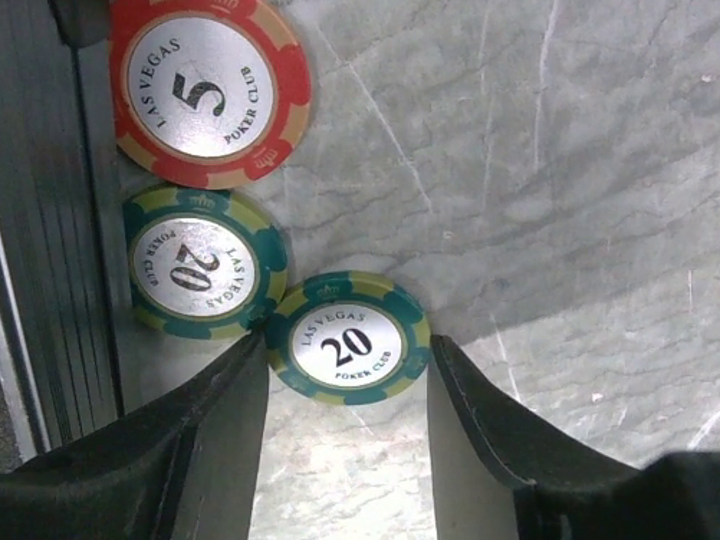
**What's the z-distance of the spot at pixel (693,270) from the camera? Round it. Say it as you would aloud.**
Six inches

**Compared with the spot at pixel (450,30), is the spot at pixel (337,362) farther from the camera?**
Yes

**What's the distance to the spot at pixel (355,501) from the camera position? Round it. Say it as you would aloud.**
Seven inches

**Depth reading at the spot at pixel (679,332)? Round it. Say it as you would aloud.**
Six inches

